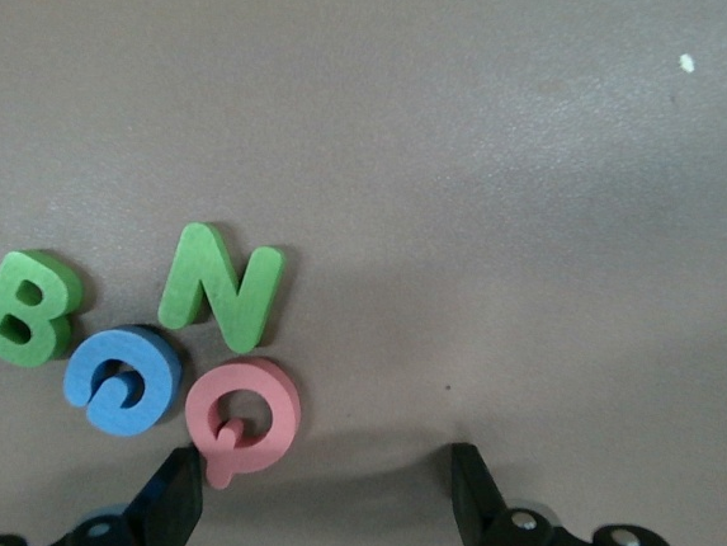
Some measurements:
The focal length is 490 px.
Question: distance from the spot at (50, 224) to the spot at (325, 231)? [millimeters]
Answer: 83

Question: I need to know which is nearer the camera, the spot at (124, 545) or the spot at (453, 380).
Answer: spot at (124, 545)

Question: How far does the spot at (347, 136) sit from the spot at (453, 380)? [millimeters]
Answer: 77

